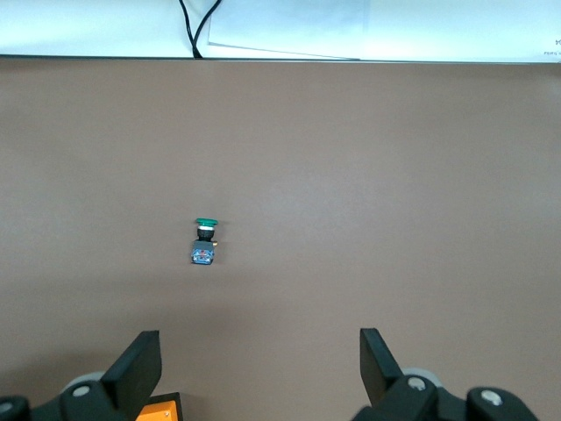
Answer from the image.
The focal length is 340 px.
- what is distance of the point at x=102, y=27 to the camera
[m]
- 0.602 m.
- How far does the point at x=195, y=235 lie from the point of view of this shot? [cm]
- 60.9 cm.
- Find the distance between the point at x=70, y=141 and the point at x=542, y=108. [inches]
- 35.5 in.
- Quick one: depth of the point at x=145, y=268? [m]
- 0.601 m.
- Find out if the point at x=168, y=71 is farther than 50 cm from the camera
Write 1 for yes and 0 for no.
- 1
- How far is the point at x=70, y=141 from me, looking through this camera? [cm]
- 60.7 cm.
